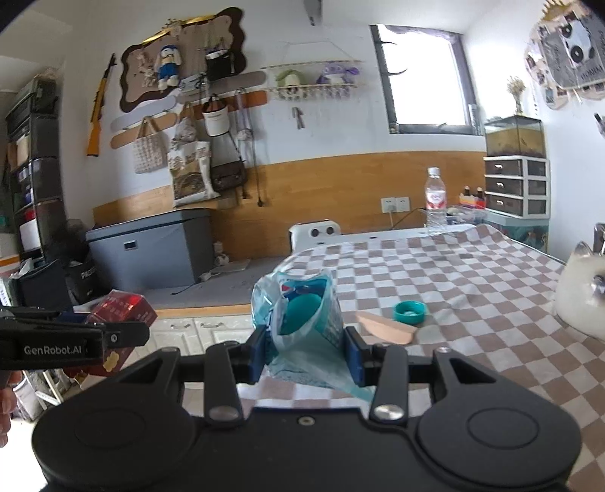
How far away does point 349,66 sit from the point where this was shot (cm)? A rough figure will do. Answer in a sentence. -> In camera coordinates, point 349,66 has a depth of 132cm.
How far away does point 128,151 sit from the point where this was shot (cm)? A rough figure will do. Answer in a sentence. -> In camera coordinates, point 128,151 has a depth of 150cm.
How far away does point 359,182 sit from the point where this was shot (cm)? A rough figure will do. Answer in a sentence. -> In camera coordinates, point 359,182 has a depth of 151cm.
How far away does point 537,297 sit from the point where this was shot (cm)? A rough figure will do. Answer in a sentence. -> In camera coordinates, point 537,297 has a depth of 36cm.
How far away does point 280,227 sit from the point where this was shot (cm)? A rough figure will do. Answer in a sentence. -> In camera coordinates, point 280,227 has a depth of 159cm.
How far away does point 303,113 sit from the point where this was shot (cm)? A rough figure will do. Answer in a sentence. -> In camera coordinates, point 303,113 has a depth of 142cm.
